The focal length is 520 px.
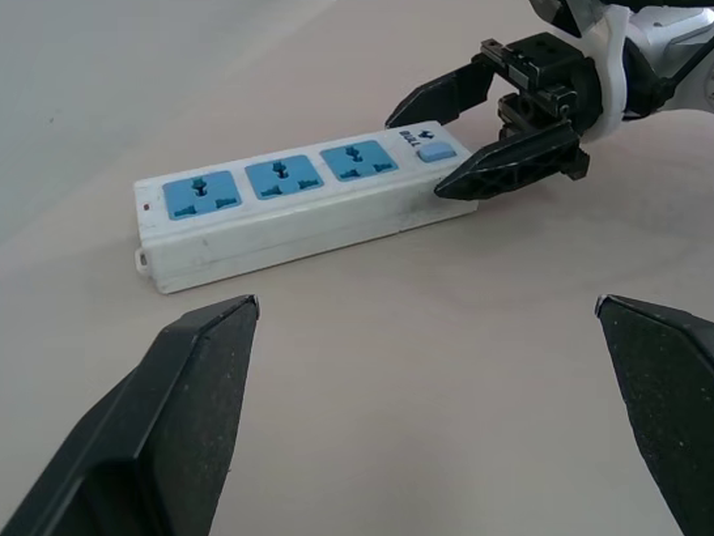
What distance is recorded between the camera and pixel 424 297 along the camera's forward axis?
24.8 centimetres

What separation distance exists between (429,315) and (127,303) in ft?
0.471

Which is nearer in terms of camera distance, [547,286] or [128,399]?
[128,399]

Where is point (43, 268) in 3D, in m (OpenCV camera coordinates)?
(-0.159, 0.000, 0.267)

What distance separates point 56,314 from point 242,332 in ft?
0.625

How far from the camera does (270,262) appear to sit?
0.855ft

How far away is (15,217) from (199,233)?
0.454 ft

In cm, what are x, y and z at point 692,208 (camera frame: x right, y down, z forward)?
(20.0, -3.6, 29.8)

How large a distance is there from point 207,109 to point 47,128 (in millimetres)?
112

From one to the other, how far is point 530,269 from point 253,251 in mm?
139

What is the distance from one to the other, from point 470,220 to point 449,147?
4.3 centimetres

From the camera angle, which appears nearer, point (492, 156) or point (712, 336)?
point (712, 336)

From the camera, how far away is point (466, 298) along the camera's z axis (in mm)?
247

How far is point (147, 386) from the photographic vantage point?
66mm

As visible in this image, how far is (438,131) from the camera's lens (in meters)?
0.298

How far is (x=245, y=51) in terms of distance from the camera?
483mm

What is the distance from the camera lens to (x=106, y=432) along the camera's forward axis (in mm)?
61

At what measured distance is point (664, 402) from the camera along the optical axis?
0.252ft

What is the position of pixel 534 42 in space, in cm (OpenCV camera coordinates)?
(9.7, -12.4, 27.9)

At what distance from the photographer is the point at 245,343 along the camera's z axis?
0.321 ft

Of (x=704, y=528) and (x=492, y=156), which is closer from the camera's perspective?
(x=704, y=528)
